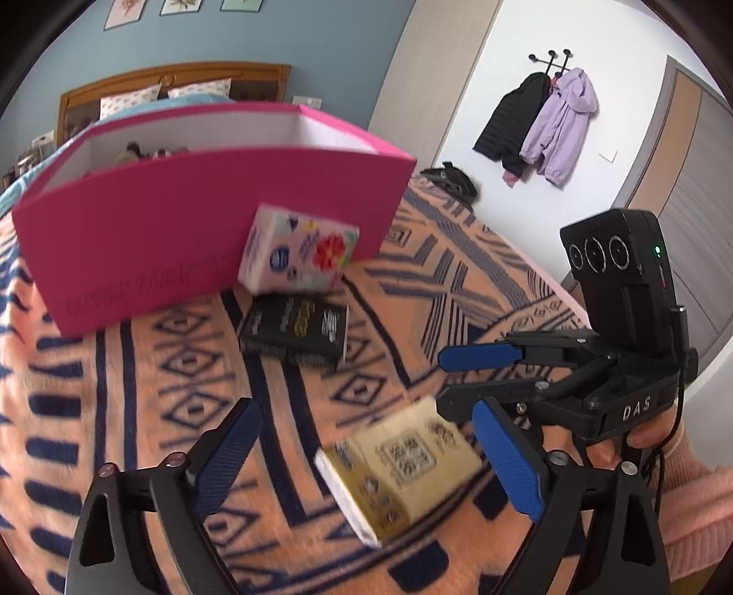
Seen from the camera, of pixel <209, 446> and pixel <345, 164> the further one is pixel <345, 164>.
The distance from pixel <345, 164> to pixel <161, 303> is 6.3 inches.
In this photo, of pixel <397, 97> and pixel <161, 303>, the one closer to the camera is pixel <161, 303>.
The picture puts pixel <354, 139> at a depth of 9.8 inches.
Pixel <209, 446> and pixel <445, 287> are 10.2 inches apart.
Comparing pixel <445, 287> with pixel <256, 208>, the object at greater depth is pixel <445, 287>.
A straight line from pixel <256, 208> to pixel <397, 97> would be 93.9 inches long.
